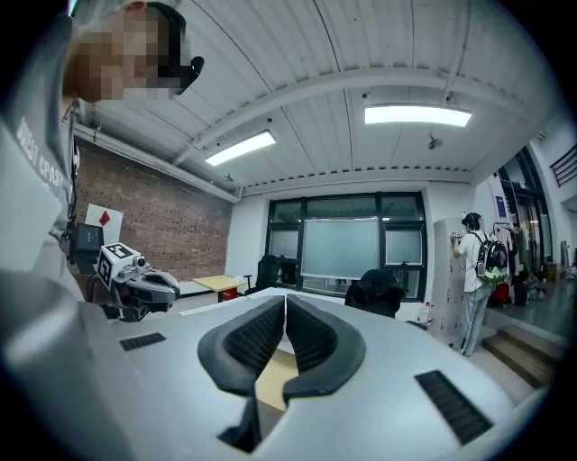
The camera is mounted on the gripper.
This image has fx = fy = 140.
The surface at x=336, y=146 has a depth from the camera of 75 inches.
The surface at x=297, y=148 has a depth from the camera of 81 inches.
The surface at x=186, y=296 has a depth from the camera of 98 inches.
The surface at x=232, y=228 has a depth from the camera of 149 inches.
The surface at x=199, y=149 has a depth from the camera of 81 inches.
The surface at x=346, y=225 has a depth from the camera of 113 inches.
